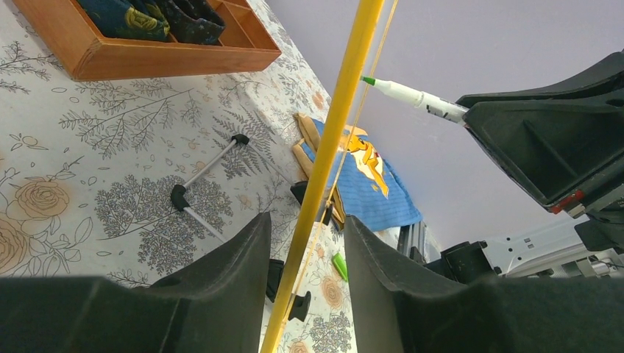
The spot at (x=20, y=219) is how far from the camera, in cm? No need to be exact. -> 19 cm
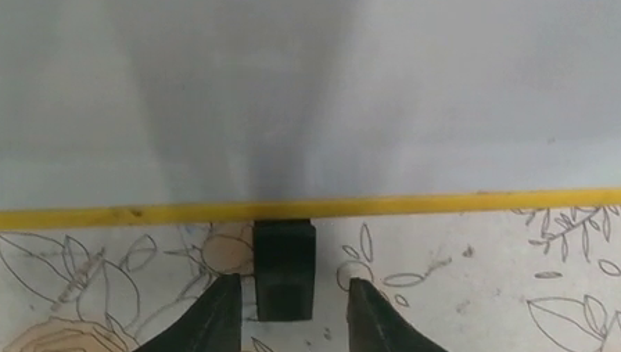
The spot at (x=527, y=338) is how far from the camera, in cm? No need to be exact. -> 16 cm
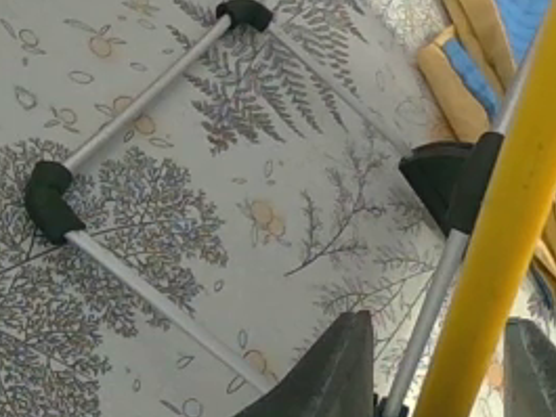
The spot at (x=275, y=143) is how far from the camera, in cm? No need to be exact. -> 36 cm
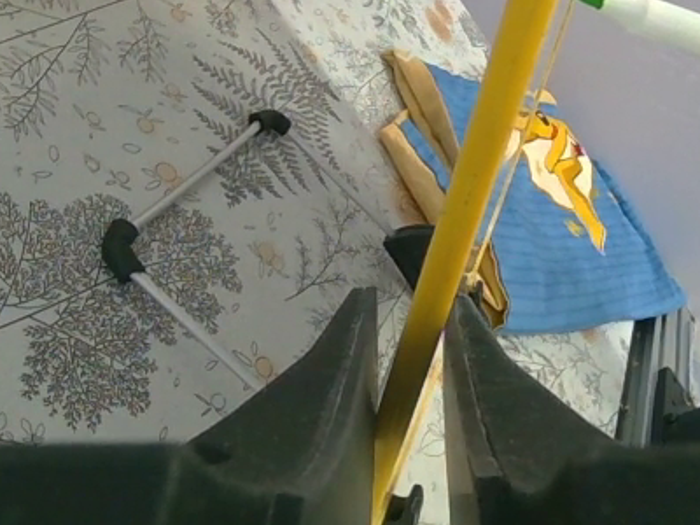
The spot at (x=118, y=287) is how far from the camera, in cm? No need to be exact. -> 29 cm
